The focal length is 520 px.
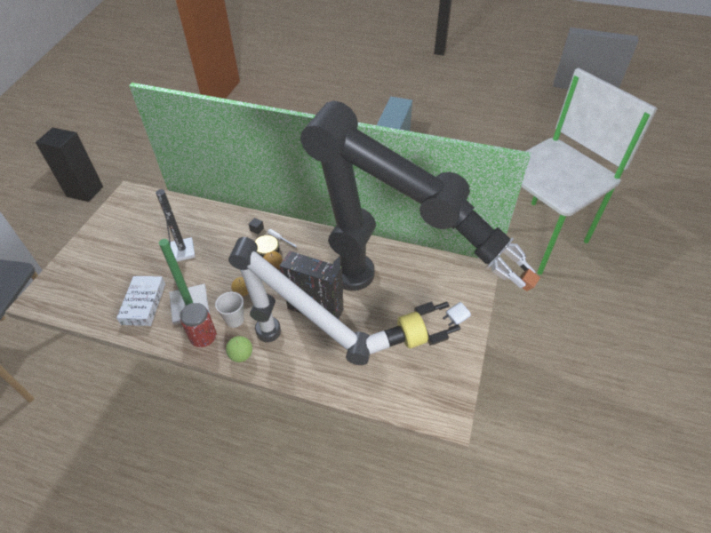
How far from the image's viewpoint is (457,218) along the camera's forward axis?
135.9cm

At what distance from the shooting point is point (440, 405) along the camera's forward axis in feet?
4.60

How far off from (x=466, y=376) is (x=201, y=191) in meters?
1.41

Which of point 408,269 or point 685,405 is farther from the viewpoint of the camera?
point 685,405

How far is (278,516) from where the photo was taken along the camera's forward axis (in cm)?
200.0

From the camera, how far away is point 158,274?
5.592 ft

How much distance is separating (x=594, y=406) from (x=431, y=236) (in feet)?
3.49

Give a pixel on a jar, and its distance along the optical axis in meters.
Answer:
(198, 324), 1.443 meters

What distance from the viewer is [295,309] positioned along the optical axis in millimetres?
1596

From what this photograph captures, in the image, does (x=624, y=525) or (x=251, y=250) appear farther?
(x=624, y=525)

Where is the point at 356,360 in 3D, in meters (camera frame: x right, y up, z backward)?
(0.003, -0.225, -1.260)

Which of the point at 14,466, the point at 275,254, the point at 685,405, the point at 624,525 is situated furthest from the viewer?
the point at 685,405

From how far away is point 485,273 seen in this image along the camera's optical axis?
5.572ft

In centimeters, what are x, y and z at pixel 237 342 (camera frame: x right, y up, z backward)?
(-32.7, -21.1, -145.7)

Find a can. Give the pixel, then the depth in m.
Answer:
(267, 245), 1.737 m

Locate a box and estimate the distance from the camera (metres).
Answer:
(141, 300), 1.590 metres

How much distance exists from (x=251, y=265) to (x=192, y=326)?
1.011 feet

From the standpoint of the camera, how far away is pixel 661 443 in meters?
2.17

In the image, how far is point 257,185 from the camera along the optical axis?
83.72 inches

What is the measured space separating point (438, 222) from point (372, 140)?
0.28 metres
